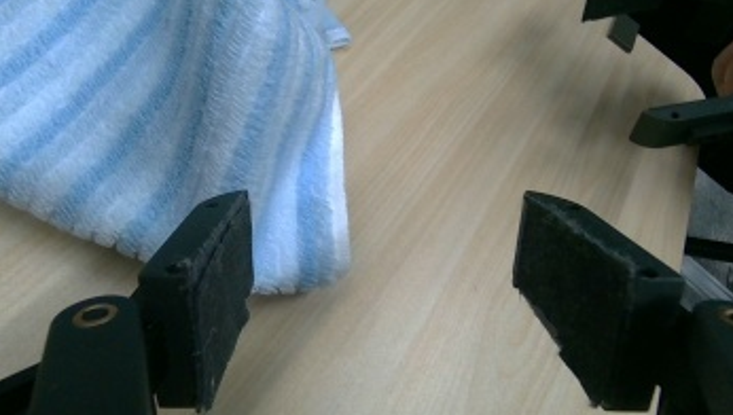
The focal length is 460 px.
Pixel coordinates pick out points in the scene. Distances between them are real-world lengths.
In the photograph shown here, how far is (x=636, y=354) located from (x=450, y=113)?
180 mm

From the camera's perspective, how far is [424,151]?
217 mm

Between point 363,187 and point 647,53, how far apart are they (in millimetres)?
291

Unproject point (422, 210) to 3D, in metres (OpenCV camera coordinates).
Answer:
(0.024, 0.001, 0.200)

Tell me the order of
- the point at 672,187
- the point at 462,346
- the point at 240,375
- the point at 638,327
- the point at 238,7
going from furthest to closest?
1. the point at 672,187
2. the point at 462,346
3. the point at 240,375
4. the point at 238,7
5. the point at 638,327

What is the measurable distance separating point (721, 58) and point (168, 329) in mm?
322

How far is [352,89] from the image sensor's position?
0.713 ft

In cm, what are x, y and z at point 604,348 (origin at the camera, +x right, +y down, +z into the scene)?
(3.8, 2.2, 7.5)

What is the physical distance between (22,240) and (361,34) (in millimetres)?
177

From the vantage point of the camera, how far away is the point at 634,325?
0.07m

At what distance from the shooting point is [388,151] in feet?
0.68

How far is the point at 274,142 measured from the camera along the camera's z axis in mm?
133

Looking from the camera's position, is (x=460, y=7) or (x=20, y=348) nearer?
(x=20, y=348)

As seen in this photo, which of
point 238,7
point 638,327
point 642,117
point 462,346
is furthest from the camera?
point 642,117

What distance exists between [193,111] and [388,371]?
0.11 m

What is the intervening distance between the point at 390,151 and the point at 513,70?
0.388 feet

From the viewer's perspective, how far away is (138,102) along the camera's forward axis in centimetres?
13.3

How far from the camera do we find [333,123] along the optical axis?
166 millimetres

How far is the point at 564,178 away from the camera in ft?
0.82

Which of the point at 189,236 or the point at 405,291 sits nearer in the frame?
the point at 189,236

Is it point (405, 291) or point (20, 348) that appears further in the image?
point (405, 291)

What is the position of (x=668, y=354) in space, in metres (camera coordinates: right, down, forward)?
(0.045, 0.022, 0.071)

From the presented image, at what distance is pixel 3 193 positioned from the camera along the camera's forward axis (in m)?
0.12
